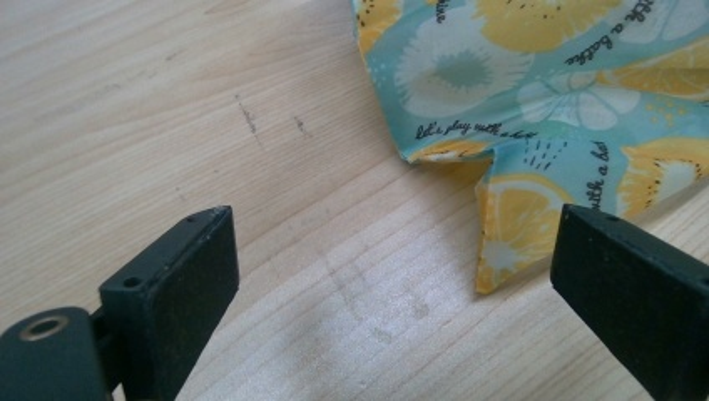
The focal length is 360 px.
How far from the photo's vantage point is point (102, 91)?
206 mm

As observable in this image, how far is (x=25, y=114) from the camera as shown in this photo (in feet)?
0.670

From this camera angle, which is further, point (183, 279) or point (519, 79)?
point (519, 79)

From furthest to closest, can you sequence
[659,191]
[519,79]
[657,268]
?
1. [519,79]
2. [659,191]
3. [657,268]

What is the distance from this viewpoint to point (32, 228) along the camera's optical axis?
167 millimetres

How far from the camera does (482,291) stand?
12.8cm

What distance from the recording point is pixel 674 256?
0.065m

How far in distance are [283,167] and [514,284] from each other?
10.7cm

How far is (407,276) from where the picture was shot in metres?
0.137

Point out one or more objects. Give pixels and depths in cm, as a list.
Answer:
- cloth (535, 126): 14.3 cm

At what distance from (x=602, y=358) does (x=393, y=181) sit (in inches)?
3.78

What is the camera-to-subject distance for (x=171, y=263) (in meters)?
0.067

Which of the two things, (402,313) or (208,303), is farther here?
(402,313)

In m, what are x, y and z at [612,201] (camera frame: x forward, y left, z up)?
(0.115, -0.083, 0.000)

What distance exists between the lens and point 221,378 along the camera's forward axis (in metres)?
0.128

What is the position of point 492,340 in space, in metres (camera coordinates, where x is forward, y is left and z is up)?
(0.123, -0.047, -0.048)

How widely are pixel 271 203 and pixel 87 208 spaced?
0.090 m

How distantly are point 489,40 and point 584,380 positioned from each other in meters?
0.122
